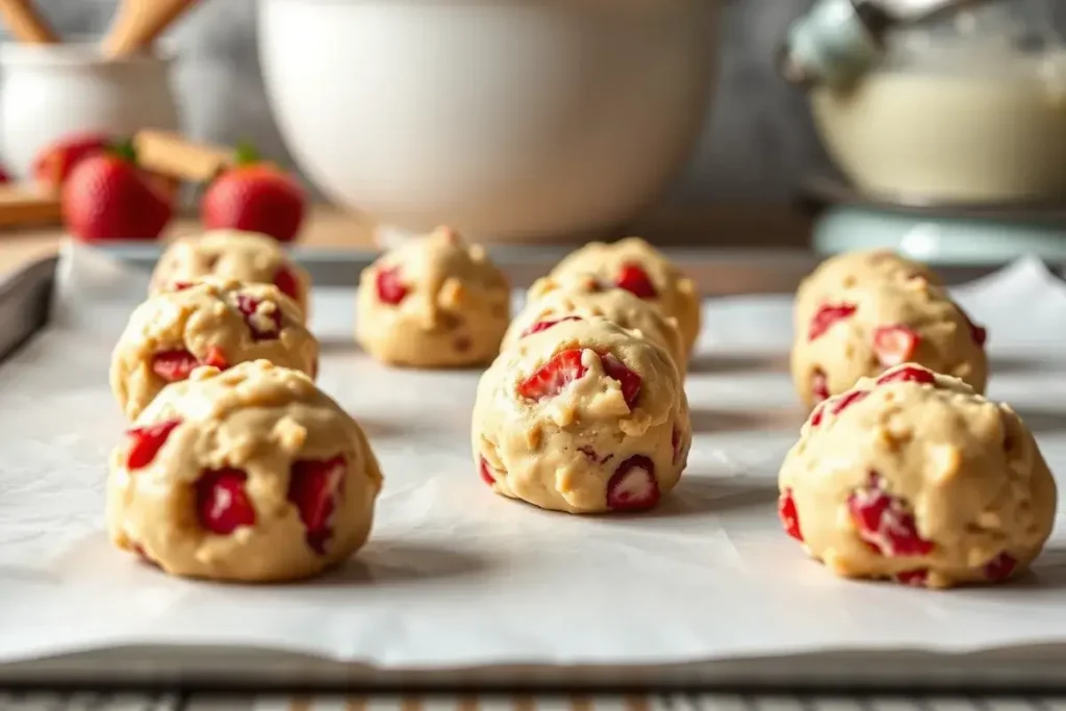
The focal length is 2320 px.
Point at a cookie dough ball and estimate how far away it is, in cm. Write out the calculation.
Position in the image: (918, 484)
Endpoints: (782, 464), (1055, 503)
Size in pixels = √((1055 − 782)² + (503 − 464)²) = 276 px
Real size ≈ 4.9 cm
Depth = focal length × real size ÷ size in pixels = 2320 × 4.9 ÷ 276 = 41.2 cm
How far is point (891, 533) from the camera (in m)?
0.41
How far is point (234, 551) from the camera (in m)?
0.40
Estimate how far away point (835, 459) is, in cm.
41.7
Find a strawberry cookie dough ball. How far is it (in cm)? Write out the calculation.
Position in the image: (242, 478)
Endpoints: (107, 484), (381, 474)
Size in pixels = √((381 − 107)² + (484 − 474)²) = 274 px
Real size ≈ 4.8 cm
Depth = focal length × real size ÷ size in pixels = 2320 × 4.8 ÷ 274 = 40.6 cm
